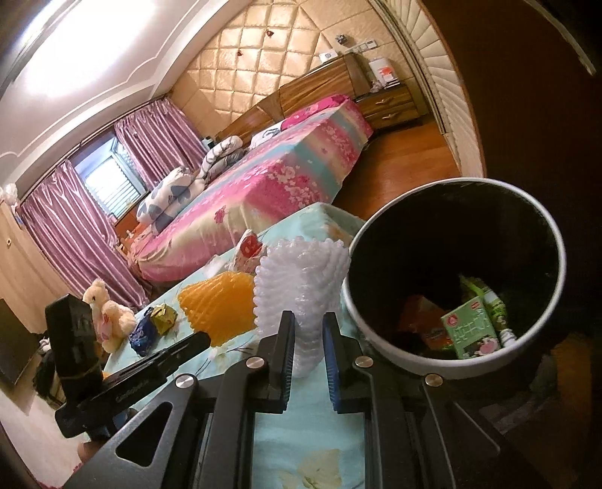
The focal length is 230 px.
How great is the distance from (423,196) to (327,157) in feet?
3.19

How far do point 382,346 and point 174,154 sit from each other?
10.223ft

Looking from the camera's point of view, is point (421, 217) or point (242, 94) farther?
point (242, 94)

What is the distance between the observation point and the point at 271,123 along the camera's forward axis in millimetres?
2161

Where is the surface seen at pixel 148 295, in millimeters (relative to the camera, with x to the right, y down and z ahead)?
(-1623, 369, 2007)

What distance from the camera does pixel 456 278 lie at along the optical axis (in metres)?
0.23

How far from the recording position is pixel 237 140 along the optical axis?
192.4cm

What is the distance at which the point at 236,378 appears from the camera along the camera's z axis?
6.7 cm

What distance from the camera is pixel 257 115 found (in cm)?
215.5

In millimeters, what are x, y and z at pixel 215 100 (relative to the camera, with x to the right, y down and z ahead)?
(-1085, -1963, 2212)

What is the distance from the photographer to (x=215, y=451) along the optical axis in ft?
0.13

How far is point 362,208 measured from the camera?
3.593ft

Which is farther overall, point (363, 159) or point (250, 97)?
point (250, 97)

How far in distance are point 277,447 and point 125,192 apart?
3379 mm

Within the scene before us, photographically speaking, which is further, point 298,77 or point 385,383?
point 298,77

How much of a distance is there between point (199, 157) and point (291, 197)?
100.65 inches

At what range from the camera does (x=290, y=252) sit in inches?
4.87

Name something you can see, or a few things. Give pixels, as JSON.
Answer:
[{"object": "white foam net", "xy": [301, 286]}]
